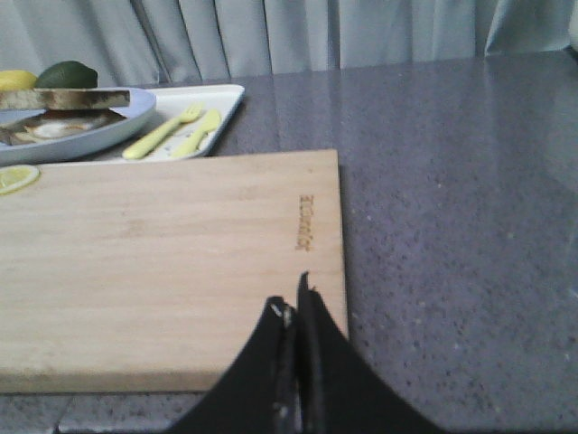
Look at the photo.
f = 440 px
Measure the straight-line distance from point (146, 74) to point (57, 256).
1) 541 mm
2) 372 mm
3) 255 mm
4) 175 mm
1) 541 mm
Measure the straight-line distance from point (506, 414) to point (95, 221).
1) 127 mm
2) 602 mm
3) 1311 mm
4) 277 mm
4) 277 mm
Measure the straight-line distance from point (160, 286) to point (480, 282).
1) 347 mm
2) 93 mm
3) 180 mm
3) 180 mm
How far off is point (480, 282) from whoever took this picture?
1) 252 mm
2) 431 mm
1) 252 mm
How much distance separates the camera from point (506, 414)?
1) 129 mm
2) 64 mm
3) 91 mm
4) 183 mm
4) 183 mm
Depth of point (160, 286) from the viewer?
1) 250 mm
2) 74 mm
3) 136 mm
1) 250 mm
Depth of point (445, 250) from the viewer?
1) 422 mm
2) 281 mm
2) 281 mm
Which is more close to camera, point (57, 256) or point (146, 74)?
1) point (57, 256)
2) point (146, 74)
1) point (57, 256)
